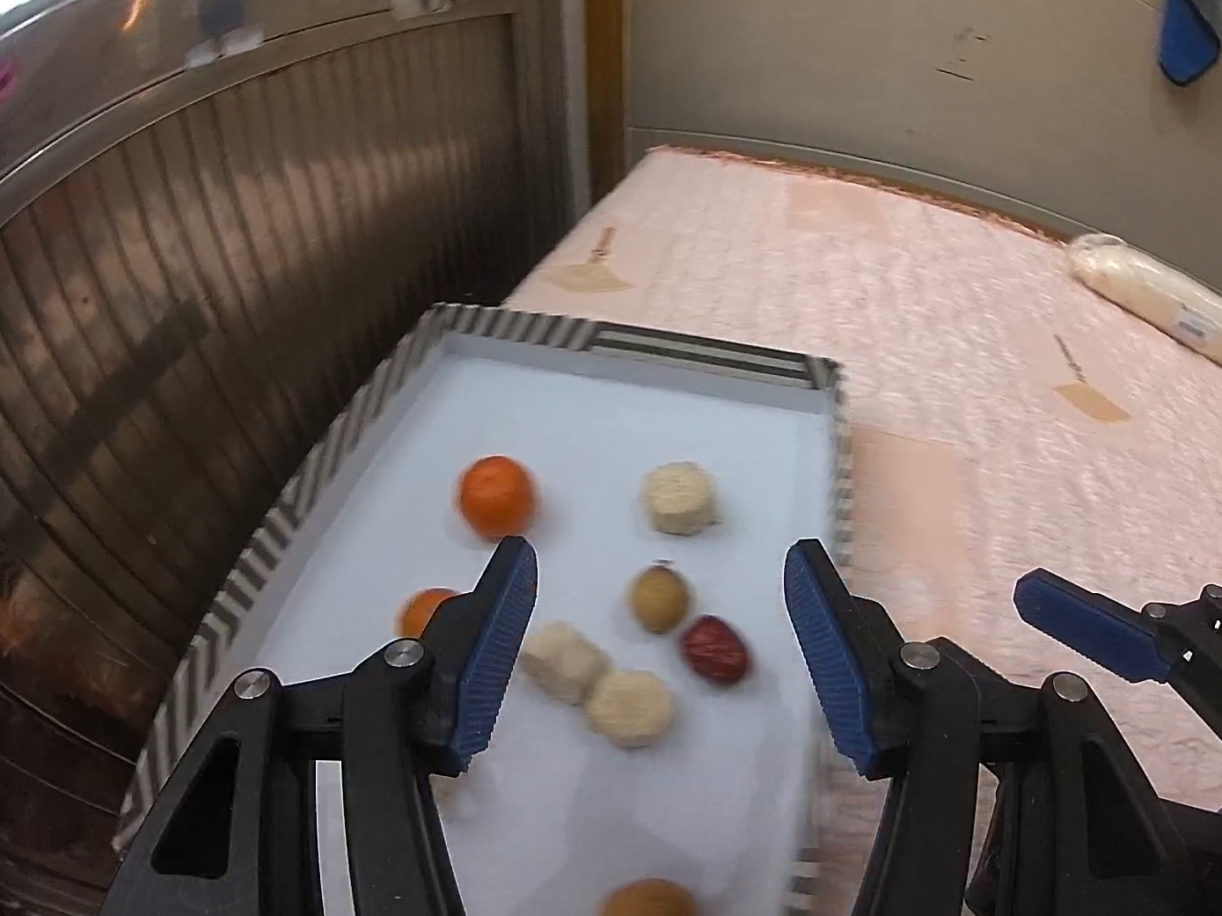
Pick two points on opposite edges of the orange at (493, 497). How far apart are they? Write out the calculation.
True size ≈ 3.1 cm
Endpoints: (458, 497), (534, 497)
Size in the image = 534 - 458 = 76 px
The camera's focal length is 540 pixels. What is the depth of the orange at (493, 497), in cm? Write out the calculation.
Distance from the camera = focal length * true size / size in the image = 540 * 3.1 / 76 = 22.0 cm
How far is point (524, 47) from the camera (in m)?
0.484
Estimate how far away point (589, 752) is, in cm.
15.9
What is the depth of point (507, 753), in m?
0.156
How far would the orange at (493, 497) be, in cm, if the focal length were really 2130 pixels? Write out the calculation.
Distance from the camera = focal length * true size / size in the image = 2130 * 3.1 / 76 = 86.9 cm
